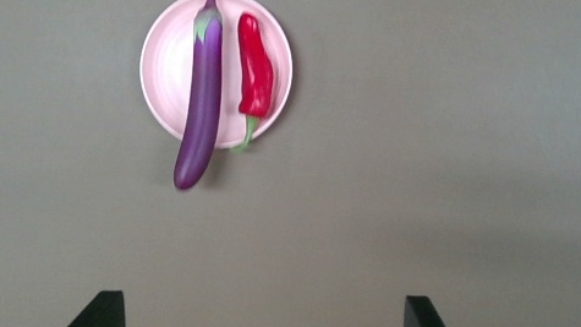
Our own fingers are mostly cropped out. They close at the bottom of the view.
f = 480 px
pre-approach end effector alignment for the purple eggplant at (199, 135): 10.6 cm left, 3.6 cm up.
fingertip plane to the purple eggplant at (199, 135): 41.7 cm.
